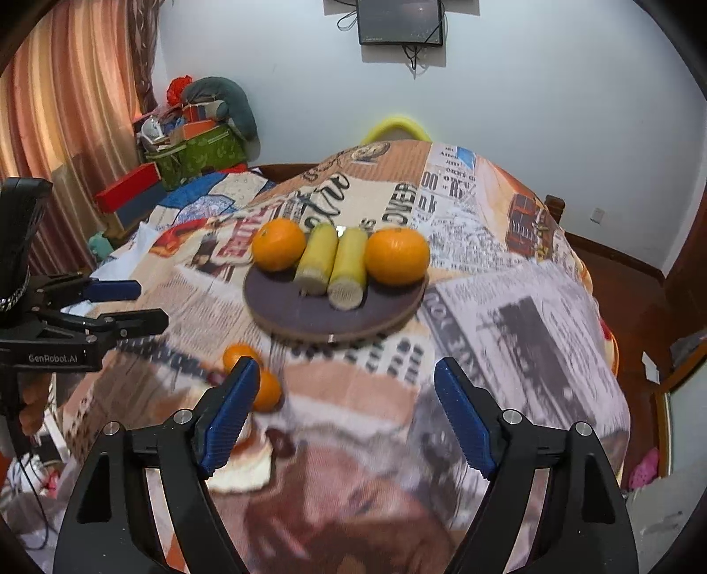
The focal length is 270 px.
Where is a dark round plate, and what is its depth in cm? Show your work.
Position in the image: (276, 303)
Endpoints: (245, 301), (414, 313)
Size in the image = √((414 - 245)² + (313 - 301)²) = 169 px
Physical size ≈ 16.3 cm
Depth = focal length × physical size / size in the image = 270 × 16.3 / 169 = 26.0 cm
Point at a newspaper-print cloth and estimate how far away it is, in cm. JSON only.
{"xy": [357, 477], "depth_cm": 15.6}
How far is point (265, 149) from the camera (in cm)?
155.1
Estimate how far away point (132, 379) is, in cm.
20.6
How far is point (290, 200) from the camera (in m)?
0.44
